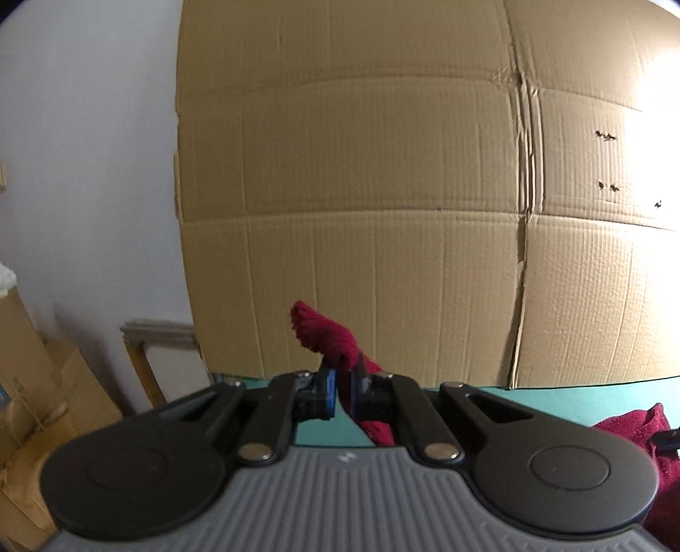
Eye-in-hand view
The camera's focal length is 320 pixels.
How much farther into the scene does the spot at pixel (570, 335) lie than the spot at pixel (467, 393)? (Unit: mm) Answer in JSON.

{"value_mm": 275}

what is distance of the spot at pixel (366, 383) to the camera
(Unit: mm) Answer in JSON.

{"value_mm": 99}

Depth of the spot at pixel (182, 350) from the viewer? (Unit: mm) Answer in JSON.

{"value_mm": 549}

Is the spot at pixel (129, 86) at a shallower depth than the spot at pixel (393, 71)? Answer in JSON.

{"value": false}

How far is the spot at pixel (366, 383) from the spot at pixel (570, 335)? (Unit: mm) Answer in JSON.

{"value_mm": 400}

